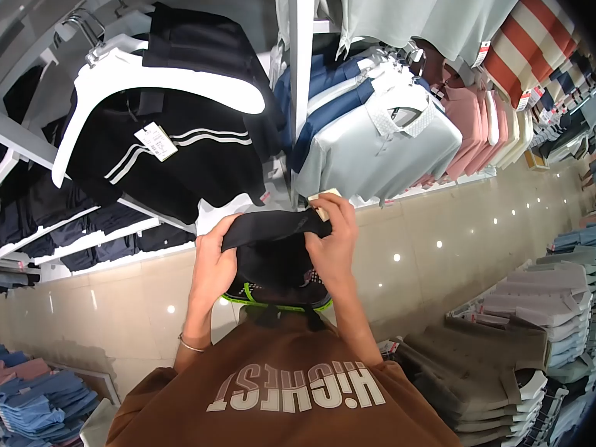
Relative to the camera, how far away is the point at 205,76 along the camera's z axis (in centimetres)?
27.6

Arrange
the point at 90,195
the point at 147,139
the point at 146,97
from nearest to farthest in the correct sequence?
the point at 146,97
the point at 147,139
the point at 90,195

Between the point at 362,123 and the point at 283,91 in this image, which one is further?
the point at 283,91

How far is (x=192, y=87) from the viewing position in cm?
27.6

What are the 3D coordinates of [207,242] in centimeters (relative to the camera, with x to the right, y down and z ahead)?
(-11.3, 2.4, 28.0)

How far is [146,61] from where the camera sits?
0.23m

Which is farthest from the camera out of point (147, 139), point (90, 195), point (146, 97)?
point (90, 195)

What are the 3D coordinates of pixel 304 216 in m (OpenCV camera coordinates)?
(0.010, -0.009, 0.341)

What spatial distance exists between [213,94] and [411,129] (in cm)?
46.8

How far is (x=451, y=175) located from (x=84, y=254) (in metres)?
2.21

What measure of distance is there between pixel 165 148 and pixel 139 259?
119.3 centimetres

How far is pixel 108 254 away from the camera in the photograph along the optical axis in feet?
3.88

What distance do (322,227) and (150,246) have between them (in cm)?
130.5

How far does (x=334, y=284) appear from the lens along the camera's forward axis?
330 mm

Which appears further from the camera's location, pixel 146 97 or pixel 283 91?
pixel 283 91

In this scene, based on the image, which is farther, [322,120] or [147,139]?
[322,120]

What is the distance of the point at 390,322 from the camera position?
139.1 cm

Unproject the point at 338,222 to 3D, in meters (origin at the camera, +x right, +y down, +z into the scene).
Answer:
(0.055, -0.002, 0.319)

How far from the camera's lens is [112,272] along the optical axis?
4.177 feet

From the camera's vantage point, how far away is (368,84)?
462mm

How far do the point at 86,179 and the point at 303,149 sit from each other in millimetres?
563

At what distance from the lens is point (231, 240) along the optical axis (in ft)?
0.98

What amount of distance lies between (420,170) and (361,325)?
2.035 feet
